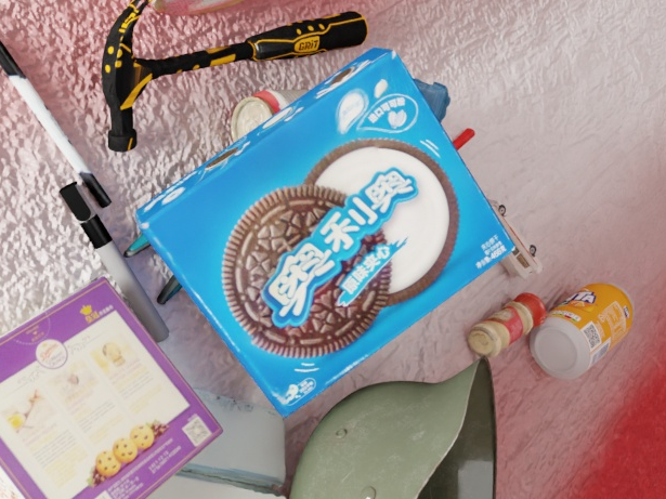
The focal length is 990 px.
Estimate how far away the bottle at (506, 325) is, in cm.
110.8
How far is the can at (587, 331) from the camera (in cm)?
119.3
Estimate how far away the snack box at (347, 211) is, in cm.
78.8
